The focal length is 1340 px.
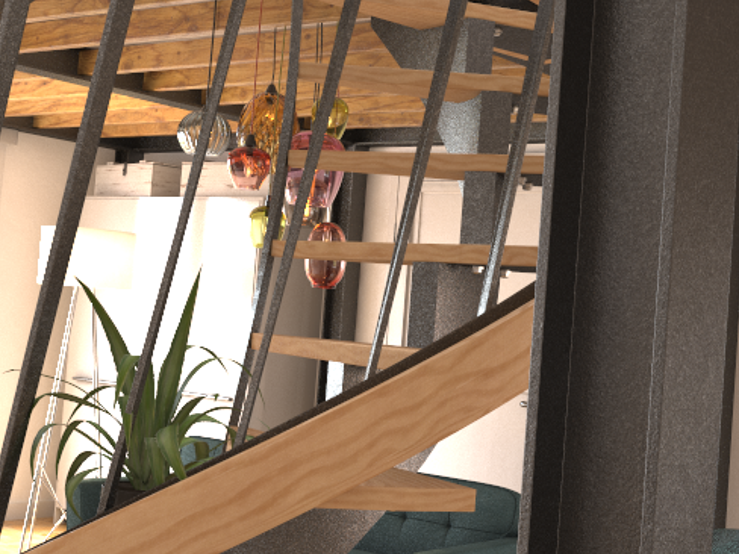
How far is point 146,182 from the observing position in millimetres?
7871

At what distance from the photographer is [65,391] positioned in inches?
321

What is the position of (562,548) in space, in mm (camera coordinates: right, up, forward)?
(188, -265, 1320)

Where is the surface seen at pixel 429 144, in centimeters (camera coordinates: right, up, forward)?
(11, 23, 237)

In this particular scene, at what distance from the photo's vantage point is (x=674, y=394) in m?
1.23

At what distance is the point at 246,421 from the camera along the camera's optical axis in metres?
2.27

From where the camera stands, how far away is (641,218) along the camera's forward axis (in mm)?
1293

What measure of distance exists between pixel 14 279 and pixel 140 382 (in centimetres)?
607

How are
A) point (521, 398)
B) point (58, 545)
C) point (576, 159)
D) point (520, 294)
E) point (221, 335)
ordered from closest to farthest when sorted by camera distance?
1. point (576, 159)
2. point (58, 545)
3. point (520, 294)
4. point (521, 398)
5. point (221, 335)

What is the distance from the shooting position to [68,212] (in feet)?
7.56

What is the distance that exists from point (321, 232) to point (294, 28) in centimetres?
138

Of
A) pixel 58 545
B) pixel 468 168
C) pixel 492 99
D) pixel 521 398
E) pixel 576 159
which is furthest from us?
pixel 521 398

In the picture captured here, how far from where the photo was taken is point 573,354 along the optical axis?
1328 millimetres

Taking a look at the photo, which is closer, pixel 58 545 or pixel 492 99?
pixel 58 545

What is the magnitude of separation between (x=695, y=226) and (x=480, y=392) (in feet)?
3.69

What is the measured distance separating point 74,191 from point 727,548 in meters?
1.67

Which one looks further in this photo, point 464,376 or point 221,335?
point 221,335

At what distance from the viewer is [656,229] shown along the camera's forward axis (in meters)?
1.28

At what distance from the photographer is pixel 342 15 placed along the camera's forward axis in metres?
2.36

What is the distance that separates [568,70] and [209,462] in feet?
3.89

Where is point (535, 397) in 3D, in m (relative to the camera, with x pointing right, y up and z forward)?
(0.16, -0.11, 1.29)

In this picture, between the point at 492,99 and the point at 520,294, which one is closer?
the point at 520,294

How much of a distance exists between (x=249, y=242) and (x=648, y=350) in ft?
20.0
